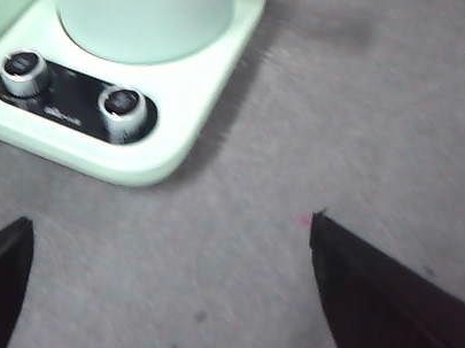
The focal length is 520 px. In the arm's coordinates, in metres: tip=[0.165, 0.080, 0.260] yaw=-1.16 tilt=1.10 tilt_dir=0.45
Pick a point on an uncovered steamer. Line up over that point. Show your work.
Uncovered steamer: pixel (145, 7)
Spot straight below the gripper: below the image
Error right in the image ≈ -0.026 m
Error up in the image ≈ 0.236 m
Image right, in the arm's axes = (cos(yaw), sin(yaw)) = (cos(-1.16), sin(-1.16)) = (0.399, -0.917)
Image up, in the arm's axes = (-sin(yaw), cos(yaw)) = (0.917, 0.399)
Move = error right * image right + error up * image up = -0.026 * (0.399, -0.917) + 0.236 * (0.917, 0.399) = (0.206, 0.118) m
Goal = tip + move = (0.165, 0.080) + (0.206, 0.118) = (0.371, 0.198) m
Length of the move = sqrt(0.206^2 + 0.118^2) = 0.237 m
Lined up already (within 0.02 m)? 0.237 >= 0.02, so no
